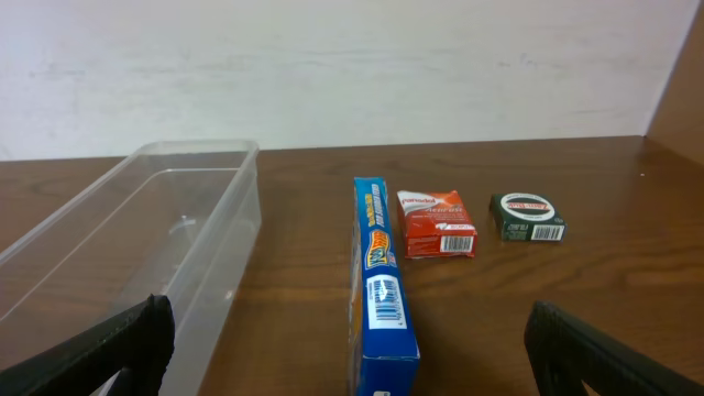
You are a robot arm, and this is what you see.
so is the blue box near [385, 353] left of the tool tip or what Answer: No.
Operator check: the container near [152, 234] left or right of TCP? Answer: Left.
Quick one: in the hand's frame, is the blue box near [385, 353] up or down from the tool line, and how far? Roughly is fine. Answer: 6 cm down.
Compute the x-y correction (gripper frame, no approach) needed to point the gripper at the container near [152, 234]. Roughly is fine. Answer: 22 cm left, then 13 cm down.
